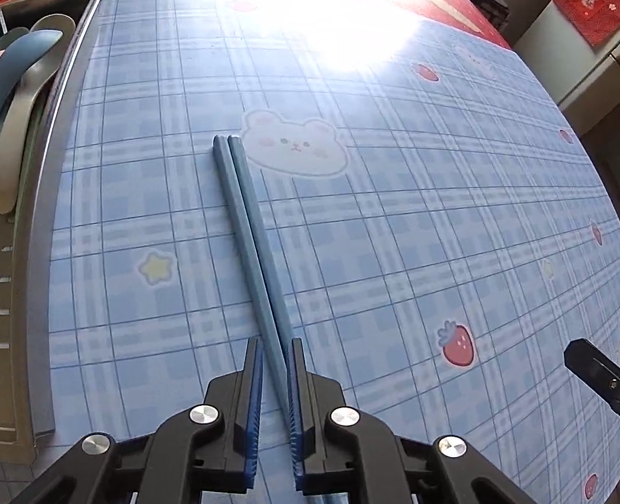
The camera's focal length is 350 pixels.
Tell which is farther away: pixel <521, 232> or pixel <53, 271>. pixel <521, 232>
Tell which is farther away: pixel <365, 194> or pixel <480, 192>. pixel <480, 192>
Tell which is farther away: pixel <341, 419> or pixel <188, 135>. pixel <188, 135>
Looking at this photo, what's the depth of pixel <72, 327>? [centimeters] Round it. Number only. 12
